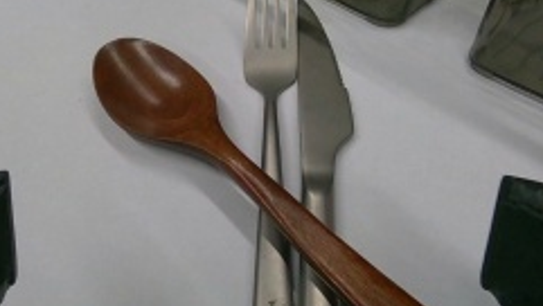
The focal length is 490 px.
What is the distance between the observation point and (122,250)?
0.524 ft

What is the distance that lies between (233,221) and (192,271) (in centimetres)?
2.2

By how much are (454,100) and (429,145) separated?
0.089 ft

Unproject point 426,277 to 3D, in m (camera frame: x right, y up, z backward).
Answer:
(0.046, -0.038, -0.157)

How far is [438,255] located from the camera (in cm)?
16.2

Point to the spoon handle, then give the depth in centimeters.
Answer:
[352, 275], 14.0 centimeters

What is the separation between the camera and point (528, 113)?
0.20 metres

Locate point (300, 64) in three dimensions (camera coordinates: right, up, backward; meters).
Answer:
(0.012, 0.039, -0.217)

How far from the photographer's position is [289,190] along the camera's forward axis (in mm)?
176

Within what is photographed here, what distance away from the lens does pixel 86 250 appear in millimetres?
159

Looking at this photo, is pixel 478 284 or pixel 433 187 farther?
pixel 433 187

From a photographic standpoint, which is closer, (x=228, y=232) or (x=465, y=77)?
(x=228, y=232)

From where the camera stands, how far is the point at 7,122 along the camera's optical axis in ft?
0.65

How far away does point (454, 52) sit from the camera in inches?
8.86

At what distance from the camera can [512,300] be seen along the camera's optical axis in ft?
0.30

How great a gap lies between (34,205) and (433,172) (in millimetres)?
144

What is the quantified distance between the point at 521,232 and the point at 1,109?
0.658ft

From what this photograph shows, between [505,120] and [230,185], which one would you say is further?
[505,120]
